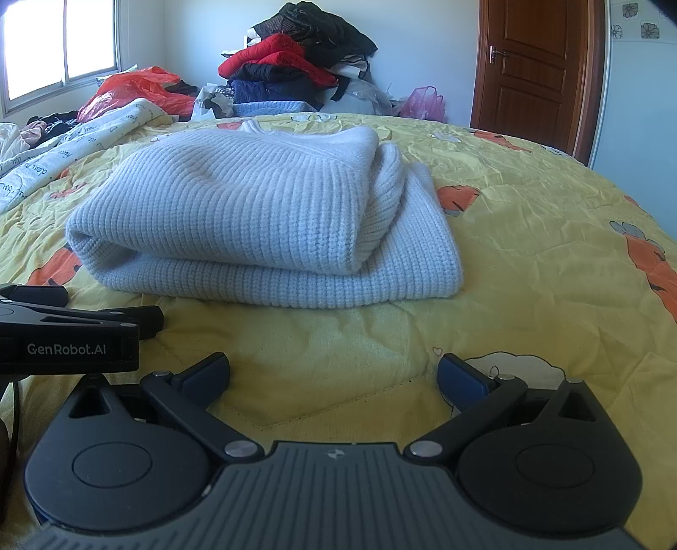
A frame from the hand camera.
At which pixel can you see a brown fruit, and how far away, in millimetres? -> Not in frame.
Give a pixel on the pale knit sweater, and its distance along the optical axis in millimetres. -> column 262, row 220, 140 millimetres
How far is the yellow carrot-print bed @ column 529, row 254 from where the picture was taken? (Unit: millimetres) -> 214
